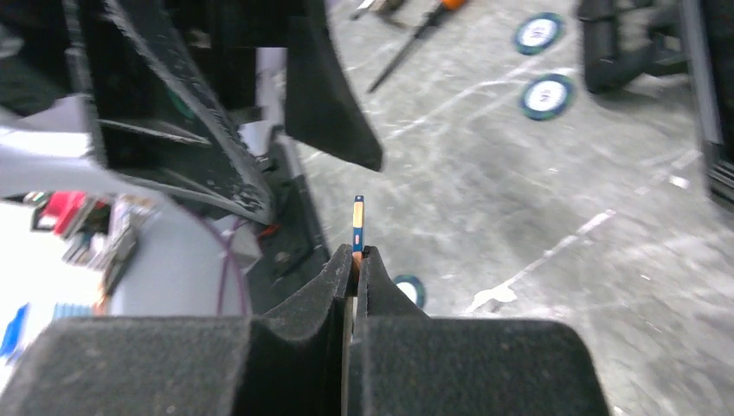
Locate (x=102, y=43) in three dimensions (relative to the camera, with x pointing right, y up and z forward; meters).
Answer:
(-0.100, 0.060, 0.137)

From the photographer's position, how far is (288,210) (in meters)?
0.457

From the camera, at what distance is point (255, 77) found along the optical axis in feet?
0.735

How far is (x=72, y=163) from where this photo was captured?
0.357 meters

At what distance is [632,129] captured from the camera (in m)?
0.247

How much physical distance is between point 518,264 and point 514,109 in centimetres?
13.0

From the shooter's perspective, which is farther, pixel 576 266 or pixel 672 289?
pixel 576 266

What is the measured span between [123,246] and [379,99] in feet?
2.298

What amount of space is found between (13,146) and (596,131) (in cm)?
50.9

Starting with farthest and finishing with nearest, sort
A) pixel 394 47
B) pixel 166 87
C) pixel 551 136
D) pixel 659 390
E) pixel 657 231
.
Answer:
pixel 394 47, pixel 551 136, pixel 657 231, pixel 659 390, pixel 166 87

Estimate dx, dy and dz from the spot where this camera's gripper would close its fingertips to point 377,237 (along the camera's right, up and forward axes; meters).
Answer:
(0.010, -0.011, 0.211)

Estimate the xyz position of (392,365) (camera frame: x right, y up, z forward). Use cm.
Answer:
(0.2, -1.3, 3.1)

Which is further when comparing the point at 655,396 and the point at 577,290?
the point at 577,290

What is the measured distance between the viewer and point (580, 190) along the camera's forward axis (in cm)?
25.5

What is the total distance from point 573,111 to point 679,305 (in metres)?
0.146

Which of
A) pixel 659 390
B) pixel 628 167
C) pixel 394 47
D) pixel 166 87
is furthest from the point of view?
pixel 394 47

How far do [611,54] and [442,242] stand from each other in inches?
7.03

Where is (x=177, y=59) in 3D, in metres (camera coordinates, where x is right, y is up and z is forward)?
(-0.071, 0.053, 0.135)

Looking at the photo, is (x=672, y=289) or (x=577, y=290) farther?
(x=577, y=290)

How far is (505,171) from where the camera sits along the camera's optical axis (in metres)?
0.297

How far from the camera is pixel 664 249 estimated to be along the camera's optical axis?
0.706 ft

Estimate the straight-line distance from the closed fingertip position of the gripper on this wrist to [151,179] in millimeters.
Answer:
94

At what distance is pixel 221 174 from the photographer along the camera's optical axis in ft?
0.476

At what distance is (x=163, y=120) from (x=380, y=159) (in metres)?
0.103

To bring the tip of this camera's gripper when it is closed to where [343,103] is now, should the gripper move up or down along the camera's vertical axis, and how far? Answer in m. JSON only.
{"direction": "up", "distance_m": 0.074}

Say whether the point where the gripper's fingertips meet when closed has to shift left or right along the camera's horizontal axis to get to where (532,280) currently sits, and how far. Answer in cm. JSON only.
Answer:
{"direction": "right", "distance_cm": 11.4}

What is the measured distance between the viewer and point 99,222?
1.265 m
